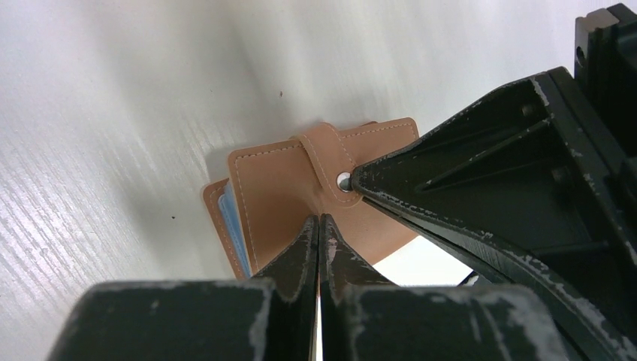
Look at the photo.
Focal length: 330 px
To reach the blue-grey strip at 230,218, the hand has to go left.
